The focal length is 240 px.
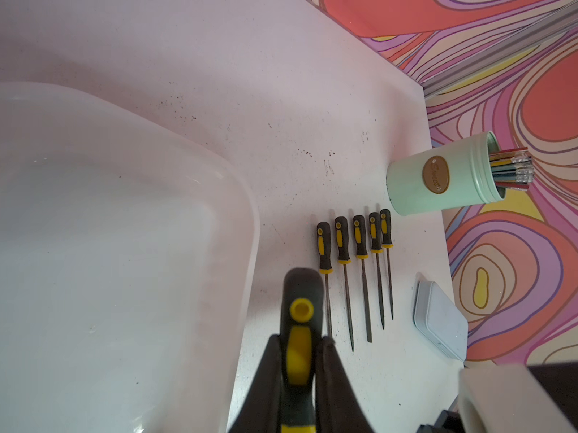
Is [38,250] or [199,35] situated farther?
[199,35]

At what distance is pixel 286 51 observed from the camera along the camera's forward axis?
33.4 cm

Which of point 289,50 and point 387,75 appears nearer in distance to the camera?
point 289,50

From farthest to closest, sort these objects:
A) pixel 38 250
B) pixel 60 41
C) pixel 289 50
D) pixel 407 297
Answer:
pixel 407 297, pixel 289 50, pixel 60 41, pixel 38 250

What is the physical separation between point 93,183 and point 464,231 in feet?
2.44

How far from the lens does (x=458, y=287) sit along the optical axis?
24.63 inches

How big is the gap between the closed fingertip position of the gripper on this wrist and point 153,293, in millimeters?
153

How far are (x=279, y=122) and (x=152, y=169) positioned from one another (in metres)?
0.17

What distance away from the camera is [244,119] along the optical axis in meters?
0.28

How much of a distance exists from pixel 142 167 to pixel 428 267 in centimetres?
54.5

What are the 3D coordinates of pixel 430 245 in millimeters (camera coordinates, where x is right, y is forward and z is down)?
(319, 536, 62)

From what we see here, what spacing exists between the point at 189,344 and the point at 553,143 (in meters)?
0.74

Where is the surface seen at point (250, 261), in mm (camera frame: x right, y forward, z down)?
(-29, 188, 33)

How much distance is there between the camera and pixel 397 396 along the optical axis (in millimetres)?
390

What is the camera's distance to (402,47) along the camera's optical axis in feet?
1.74

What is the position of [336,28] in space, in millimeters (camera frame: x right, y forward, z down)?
(85, 418, -309)

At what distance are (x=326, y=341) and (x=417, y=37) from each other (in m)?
0.64

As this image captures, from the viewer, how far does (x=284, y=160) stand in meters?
0.30

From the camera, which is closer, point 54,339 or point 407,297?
point 54,339

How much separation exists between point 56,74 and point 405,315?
1.736 ft

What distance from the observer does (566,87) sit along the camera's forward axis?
0.47 m

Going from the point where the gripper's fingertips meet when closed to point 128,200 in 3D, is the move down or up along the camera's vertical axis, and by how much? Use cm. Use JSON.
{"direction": "up", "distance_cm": 6.1}

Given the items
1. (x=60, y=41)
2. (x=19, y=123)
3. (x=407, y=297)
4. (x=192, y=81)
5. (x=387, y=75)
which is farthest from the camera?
(x=387, y=75)

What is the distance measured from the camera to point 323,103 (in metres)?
0.37

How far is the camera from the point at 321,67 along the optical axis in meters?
0.38

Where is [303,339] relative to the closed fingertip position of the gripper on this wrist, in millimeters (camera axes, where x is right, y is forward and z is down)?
(2, -5, -6)

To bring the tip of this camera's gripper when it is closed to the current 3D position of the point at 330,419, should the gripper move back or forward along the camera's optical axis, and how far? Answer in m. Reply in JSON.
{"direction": "back", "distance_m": 0.038}
